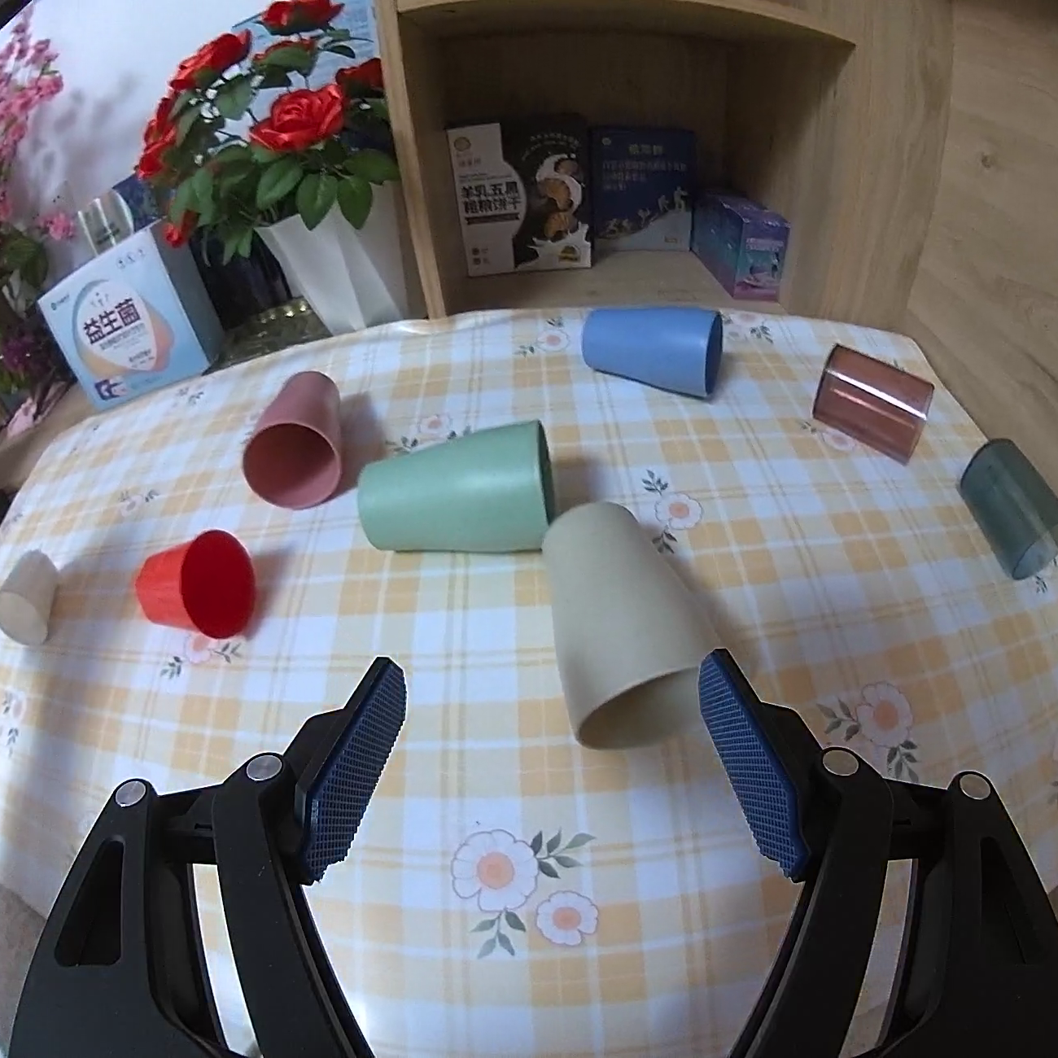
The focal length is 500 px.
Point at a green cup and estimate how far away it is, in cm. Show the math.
Location: (476, 490)
Edges: (448, 441), (463, 551)
Size in pixels = √((463 − 448)² + (551 − 441)²) = 111 px
Actual size ≈ 6.0 cm
Distance = focal length × actual size ÷ size in pixels = 500 × 6.0 ÷ 111 = 27.0 cm
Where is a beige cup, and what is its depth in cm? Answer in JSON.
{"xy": [635, 637], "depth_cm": 18.7}
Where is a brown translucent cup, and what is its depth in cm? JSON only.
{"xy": [874, 402], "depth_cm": 31.7}
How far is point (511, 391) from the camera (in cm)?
40.5
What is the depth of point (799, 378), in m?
0.407
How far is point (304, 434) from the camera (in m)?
0.356
